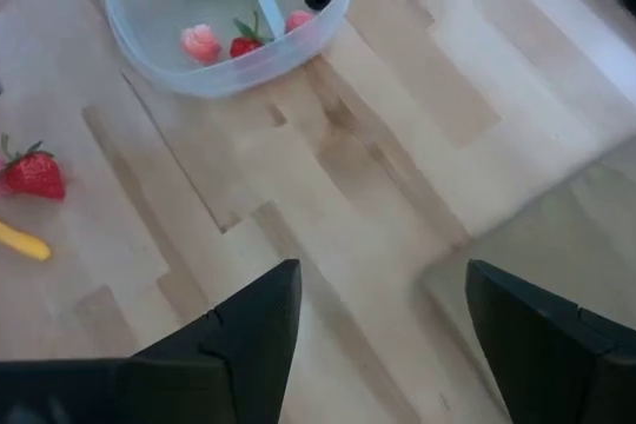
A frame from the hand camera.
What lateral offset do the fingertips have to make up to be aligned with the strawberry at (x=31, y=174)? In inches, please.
Just about 9.5 inches left.
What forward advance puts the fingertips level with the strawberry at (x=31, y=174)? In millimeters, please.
Looks like 164 millimeters.
